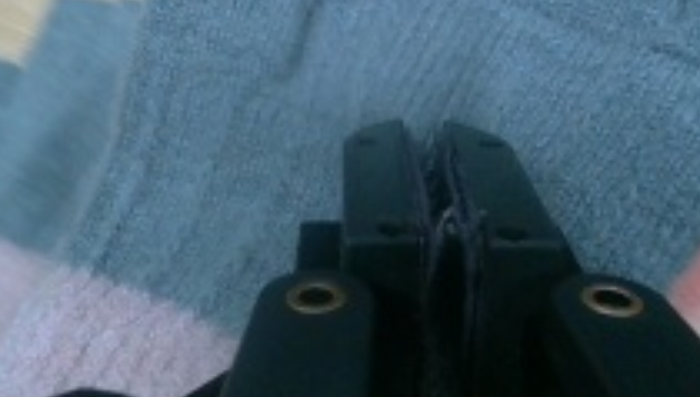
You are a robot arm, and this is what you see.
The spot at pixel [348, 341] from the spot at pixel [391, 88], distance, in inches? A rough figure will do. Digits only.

2

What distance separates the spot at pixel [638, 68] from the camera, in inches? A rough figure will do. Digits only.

4

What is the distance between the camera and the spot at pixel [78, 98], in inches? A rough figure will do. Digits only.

9

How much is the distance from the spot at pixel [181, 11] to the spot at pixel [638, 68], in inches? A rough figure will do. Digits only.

3

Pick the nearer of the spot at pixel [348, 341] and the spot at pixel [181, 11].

spot at pixel [348, 341]

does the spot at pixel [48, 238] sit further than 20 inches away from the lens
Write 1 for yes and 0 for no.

0

